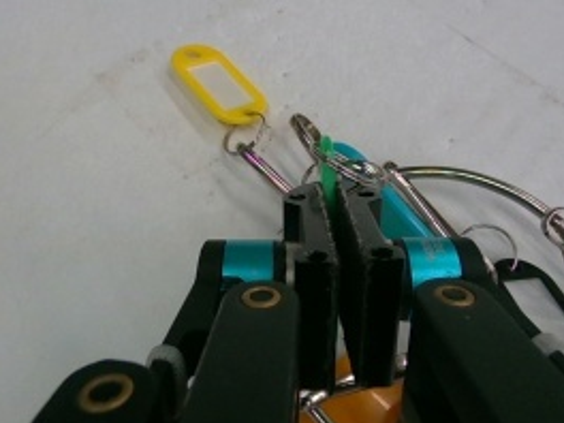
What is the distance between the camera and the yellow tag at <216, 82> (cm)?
Around 17.8 centimeters.
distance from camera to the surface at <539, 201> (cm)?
Around 14.8 centimeters.
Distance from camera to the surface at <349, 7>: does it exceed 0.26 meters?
No.
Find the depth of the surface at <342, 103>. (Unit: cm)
Around 17.2 centimeters.
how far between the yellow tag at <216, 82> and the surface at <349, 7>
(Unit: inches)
Around 2.7 inches.
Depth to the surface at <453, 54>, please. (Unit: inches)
Around 7.1 inches.
